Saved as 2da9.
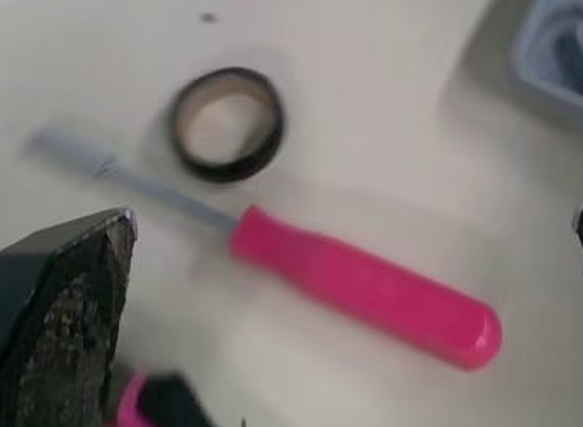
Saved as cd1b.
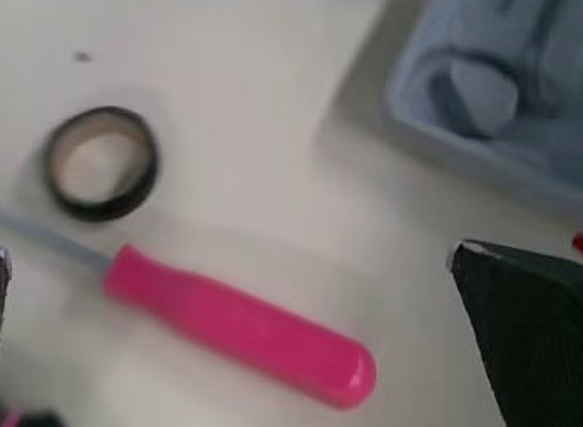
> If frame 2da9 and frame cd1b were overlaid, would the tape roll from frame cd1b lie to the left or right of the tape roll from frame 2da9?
Left
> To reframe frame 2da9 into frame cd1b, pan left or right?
Right
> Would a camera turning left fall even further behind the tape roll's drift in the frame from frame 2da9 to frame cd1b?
No
